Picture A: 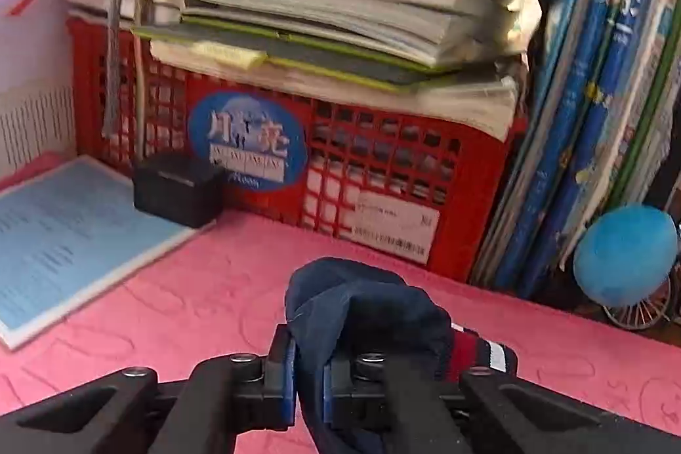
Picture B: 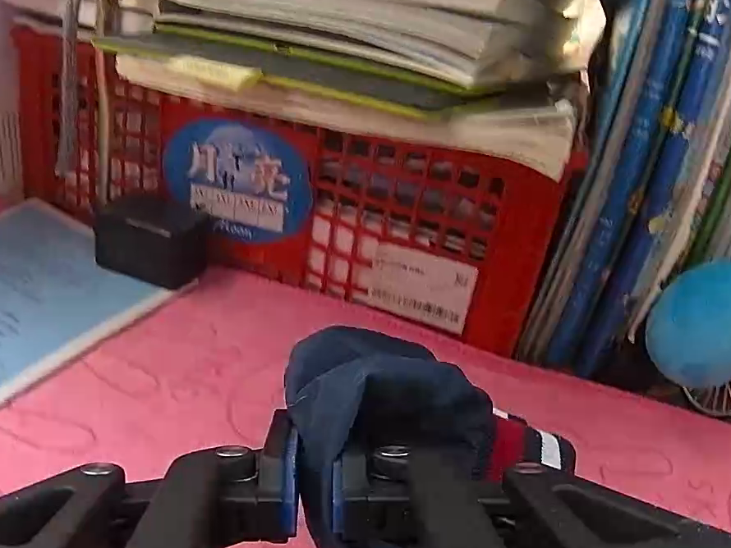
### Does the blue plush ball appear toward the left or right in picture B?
right

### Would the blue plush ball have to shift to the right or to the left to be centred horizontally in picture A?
left

